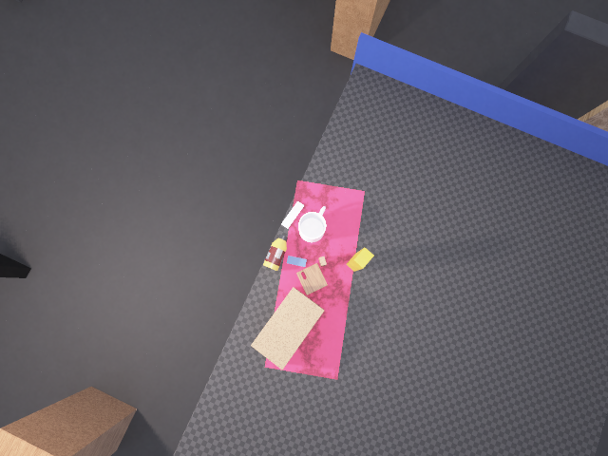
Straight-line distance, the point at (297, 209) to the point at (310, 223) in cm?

6

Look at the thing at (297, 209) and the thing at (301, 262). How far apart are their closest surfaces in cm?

9

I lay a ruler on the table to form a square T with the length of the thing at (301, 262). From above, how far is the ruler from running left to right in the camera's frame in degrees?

79

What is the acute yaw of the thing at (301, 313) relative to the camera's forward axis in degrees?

35

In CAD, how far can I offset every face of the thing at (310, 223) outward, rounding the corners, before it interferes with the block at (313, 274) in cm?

7

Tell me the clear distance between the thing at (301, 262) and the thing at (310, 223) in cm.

6

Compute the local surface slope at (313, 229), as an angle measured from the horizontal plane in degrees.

0

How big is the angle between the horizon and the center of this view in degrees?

81

